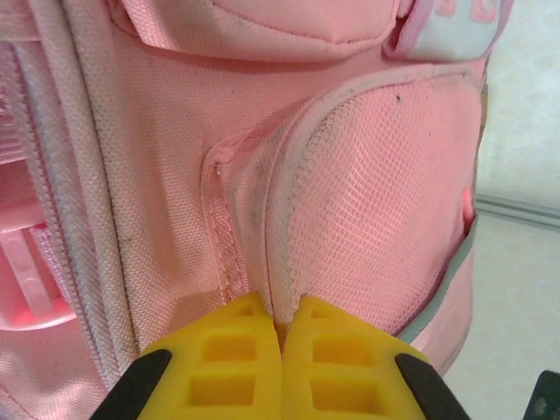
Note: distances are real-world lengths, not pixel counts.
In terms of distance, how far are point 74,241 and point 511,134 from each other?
0.696 metres

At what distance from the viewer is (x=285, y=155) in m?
0.079

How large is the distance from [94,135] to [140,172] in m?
0.013

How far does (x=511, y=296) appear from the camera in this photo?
2.206 ft

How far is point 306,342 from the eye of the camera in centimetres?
6.8

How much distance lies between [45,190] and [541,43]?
1.874ft

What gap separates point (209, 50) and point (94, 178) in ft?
0.136

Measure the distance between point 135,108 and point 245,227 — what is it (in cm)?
3.8

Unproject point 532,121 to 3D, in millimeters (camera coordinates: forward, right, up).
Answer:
(544, 407, 140)

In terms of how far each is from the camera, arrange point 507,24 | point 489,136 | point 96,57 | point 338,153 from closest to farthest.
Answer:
point 96,57 → point 338,153 → point 507,24 → point 489,136

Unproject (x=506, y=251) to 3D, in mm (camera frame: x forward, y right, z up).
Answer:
(715, 479, -91)

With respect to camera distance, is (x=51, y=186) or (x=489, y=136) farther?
(x=489, y=136)

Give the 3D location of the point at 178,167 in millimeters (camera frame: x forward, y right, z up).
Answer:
(90, -27, 11)

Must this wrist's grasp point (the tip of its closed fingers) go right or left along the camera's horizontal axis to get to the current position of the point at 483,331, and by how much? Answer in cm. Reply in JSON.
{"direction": "right", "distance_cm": 39.9}

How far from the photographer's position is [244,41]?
8.8 cm

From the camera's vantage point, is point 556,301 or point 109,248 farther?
point 556,301

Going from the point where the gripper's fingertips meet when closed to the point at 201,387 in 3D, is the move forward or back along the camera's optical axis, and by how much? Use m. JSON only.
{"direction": "back", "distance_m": 0.036}

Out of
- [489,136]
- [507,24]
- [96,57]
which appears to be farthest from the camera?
[489,136]

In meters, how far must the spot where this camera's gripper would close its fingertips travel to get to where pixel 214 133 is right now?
0.055

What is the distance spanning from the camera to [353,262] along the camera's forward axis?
0.100 m

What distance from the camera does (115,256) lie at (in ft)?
0.251

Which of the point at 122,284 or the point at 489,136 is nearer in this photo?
the point at 122,284

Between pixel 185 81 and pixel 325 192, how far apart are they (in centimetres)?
4.7

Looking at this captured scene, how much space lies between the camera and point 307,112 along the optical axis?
0.276ft

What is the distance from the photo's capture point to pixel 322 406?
0.193 ft

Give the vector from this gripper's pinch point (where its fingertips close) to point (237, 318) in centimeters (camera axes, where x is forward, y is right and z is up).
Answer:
(-1.9, -1.0, 0.5)

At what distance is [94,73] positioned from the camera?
6.7 centimetres
